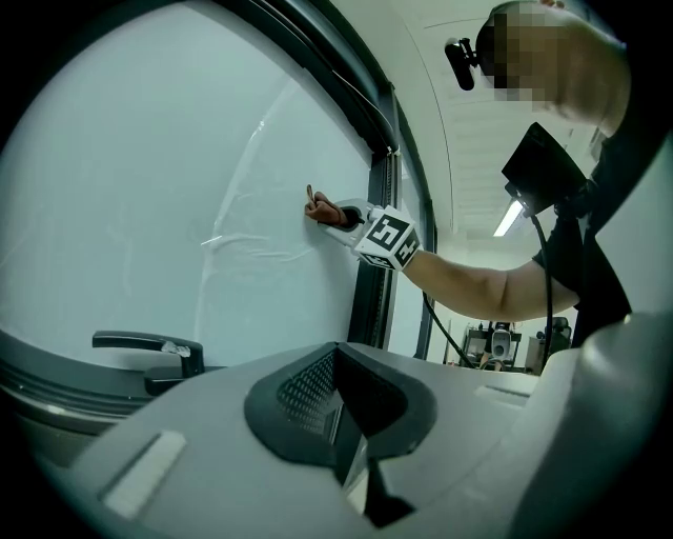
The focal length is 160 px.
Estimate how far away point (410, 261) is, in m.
0.293
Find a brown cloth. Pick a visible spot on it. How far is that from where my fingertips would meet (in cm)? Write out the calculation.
Where the fingertips would meet: pixel (348, 340), depth ≈ 11.0 cm
Brown cloth: pixel (319, 208), depth ≈ 29.3 cm
Forward = object depth − fingertip depth = 29.3 − 11.0 = 18.3 cm
Right of the fingertips ≈ -4.2 cm
Down from the fingertips ≈ -16.5 cm
Distance = √(forward² + right² + down²) = √(18.3² + (-4.2)² + (-16.5)²) = 25.0 cm
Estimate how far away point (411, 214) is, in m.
1.201
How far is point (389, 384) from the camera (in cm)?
6.1
